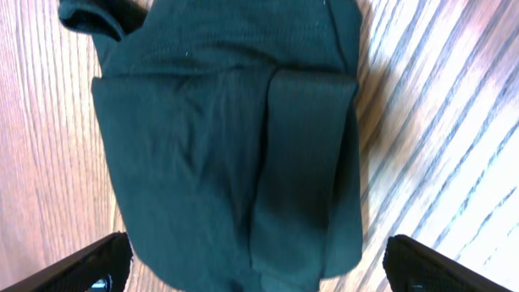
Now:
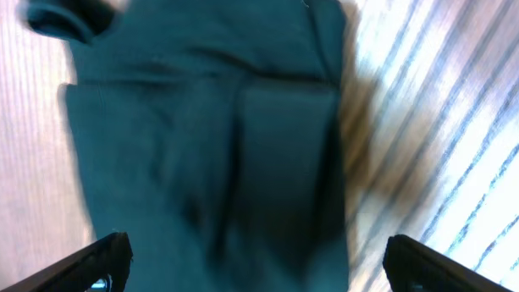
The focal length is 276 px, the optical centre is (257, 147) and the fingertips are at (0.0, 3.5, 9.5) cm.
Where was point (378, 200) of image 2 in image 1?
[389, 177]
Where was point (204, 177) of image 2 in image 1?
[235, 162]
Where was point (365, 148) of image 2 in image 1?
[377, 131]
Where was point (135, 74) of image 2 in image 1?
[164, 68]
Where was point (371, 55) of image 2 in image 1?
[383, 47]
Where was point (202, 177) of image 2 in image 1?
[233, 162]
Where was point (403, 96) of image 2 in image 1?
[412, 84]
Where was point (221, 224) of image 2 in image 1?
[249, 204]
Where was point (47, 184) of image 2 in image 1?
[73, 171]
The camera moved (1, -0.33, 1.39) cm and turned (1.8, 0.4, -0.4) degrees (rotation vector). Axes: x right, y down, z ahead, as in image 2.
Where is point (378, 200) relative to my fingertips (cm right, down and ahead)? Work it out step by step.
In image 1: (389, 177)
Lens distortion: small
With the camera's turn undone = (389, 177) rotated by (-1.8, -0.4, 0.4) degrees = (387, 187)
Disparity in y = 187 - 200 = -13 px
Pixels from centre = 187 - 147 = 40 px
Depth = (focal length * move down - pixels from centre * move ahead) / disparity = (276 * (-0.33) - 40 * 1.39) / (-13) = (-91.08 - 55.6) / (-13) = -146.68 / (-13) = 11.3 cm
Right of the camera = (x - centre x) * depth / focal length = (378 - 257) * 11.3 / 276 = 5.0 cm
Down from the camera = (y - centre y) * depth / focal length = (200 - 147) * 11.3 / 276 = 2.2 cm
Offset = (right, down, depth) - fingertips = (5.0, 2.2, 11.3) - (0.0, 3.5, 9.5) = (5.0, -1.3, 1.8) cm
Would closing now pinch that exact spot? no
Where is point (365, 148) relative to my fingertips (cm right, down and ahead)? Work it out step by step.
In image 1: (377, 131)
Lens distortion: small
With the camera's turn undone = (377, 131) rotated by (-1.8, -0.4, 0.4) degrees = (375, 141)
Disparity in x = 375 - 365 = 10 px
Pixels from centre = 375 - 257 = 118 px
Depth = (focal length * move right - pixels from centre * move ahead) / disparity = (276 * 1 - 118 * 1.39) / 10 = (276 - 164.02) / 10 = 111.98 / 10 = 11.2 cm
Right of the camera = (x - centre x) * depth / focal length = (365 - 257) * 11.2 / 276 = 4.4 cm
Down from the camera = (y - centre y) * depth / focal length = (148 - 147) * 11.2 / 276 = 0.0 cm
Offset = (right, down, depth) - fingertips = (4.4, 0.0, 11.2) - (0.0, 3.5, 9.5) = (4.4, -3.5, 1.7) cm
Would closing now pinch that exact spot? no
